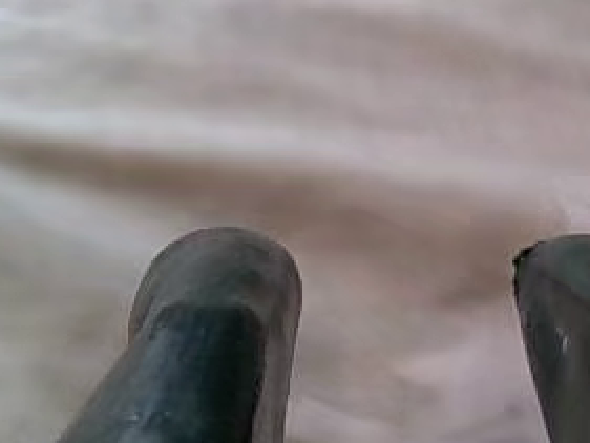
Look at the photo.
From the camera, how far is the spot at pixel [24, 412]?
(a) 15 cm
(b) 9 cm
(a)
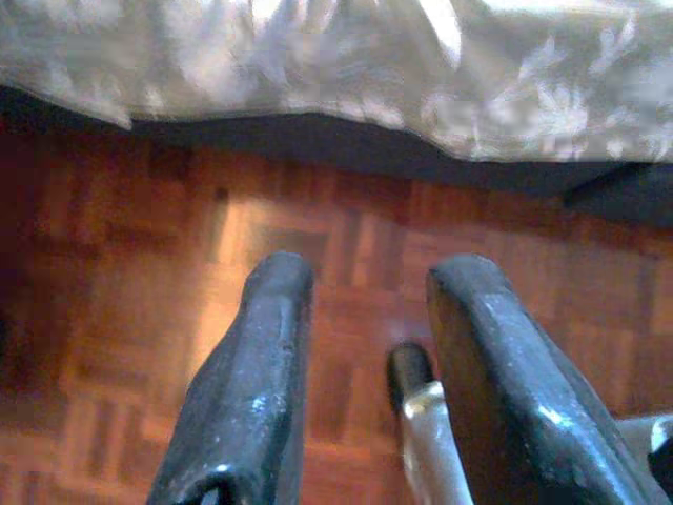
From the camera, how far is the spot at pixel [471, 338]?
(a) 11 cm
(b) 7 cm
(b)
